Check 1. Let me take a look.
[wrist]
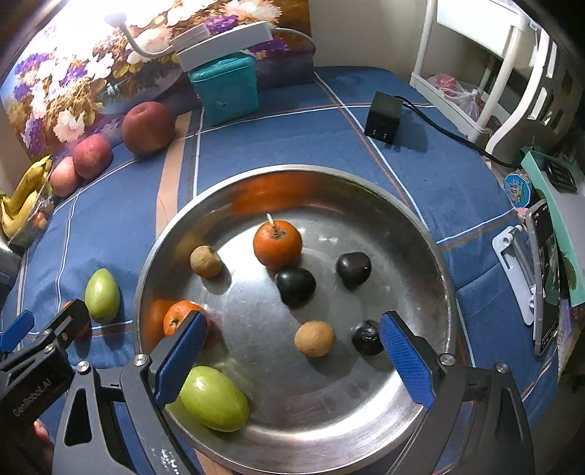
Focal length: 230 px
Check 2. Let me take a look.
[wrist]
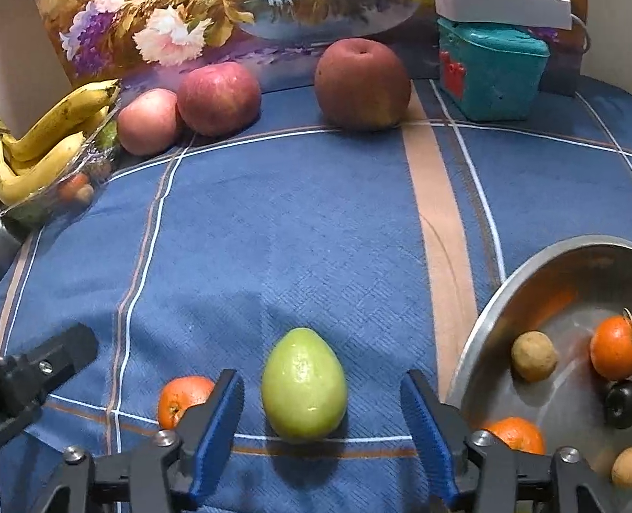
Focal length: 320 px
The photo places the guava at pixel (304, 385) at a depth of 12.3cm.
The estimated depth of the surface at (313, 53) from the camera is 27.0cm.
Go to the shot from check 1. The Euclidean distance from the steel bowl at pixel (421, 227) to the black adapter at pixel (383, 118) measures 13.8cm.
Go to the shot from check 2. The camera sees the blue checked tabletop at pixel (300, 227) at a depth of 19.9cm.
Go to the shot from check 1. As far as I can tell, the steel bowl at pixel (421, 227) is 14.7cm from the camera.
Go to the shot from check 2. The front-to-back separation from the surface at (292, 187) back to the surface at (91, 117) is 3.6cm.
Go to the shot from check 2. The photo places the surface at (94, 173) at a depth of 26.3cm.
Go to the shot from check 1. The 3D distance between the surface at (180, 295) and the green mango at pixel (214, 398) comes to 8.9cm.
